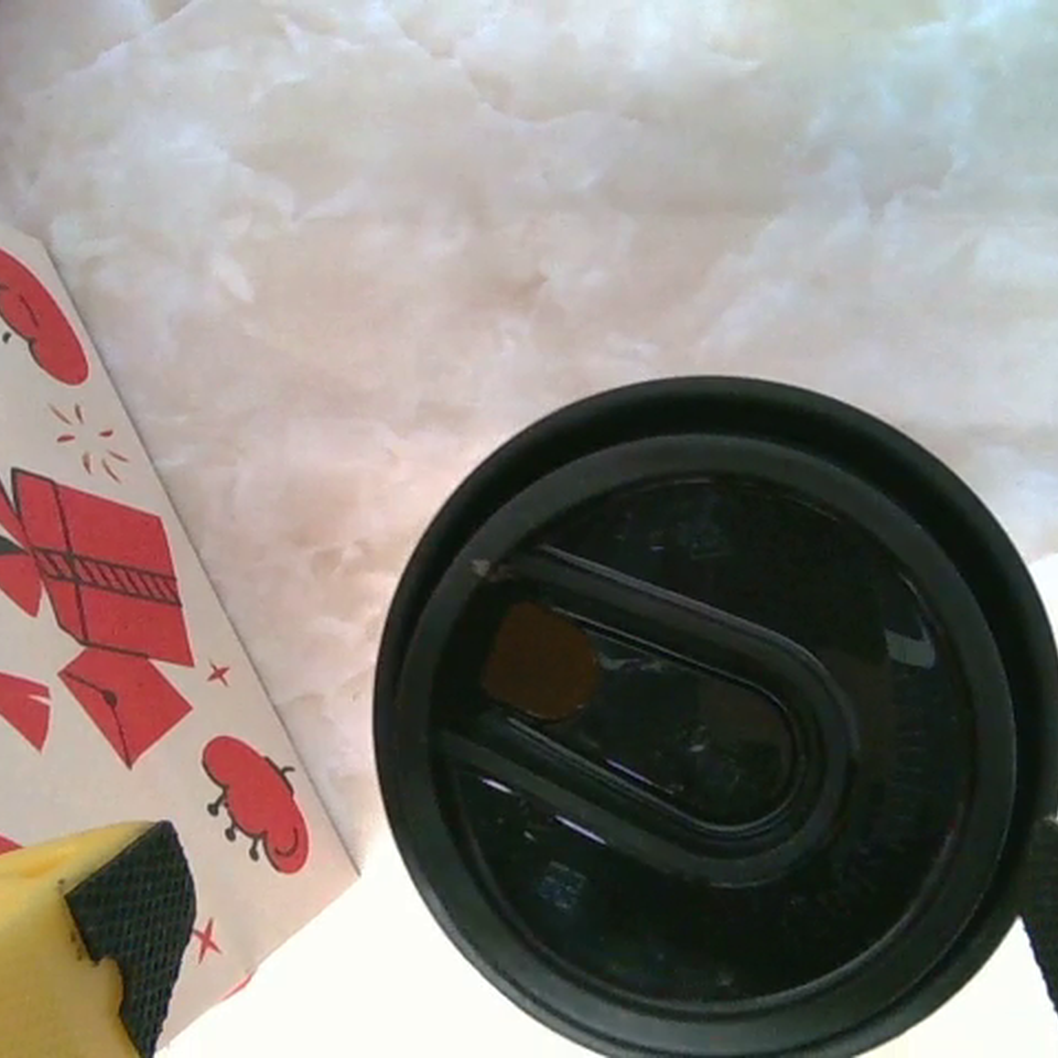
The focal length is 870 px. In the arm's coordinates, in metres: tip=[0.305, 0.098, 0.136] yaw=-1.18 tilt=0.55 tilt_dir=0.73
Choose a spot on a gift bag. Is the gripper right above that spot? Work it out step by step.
Gift bag: at (82, 693)
Spot straight below the gripper: (706, 710)
Error right in the image: about -0.123 m
Error up in the image: about 0.009 m
Image right, in the arm's axes = (cos(yaw), sin(yaw)) = (cos(-1.18), sin(-1.18)) = (0.381, -0.925)
Image up, in the arm's axes = (-sin(yaw), cos(yaw)) = (0.925, 0.381)
Move = error right * image right + error up * image up = -0.123 * (0.381, -0.925) + 0.009 * (0.925, 0.381) = (-0.039, 0.117) m
New position = tip + move = (0.305, 0.098) + (-0.039, 0.117) = (0.266, 0.215) m
Distance to move = sqrt((-0.039)^2 + 0.117^2) = 0.123 m
Lined up (within 0.02 m)? 0.123 >= 0.02, so no
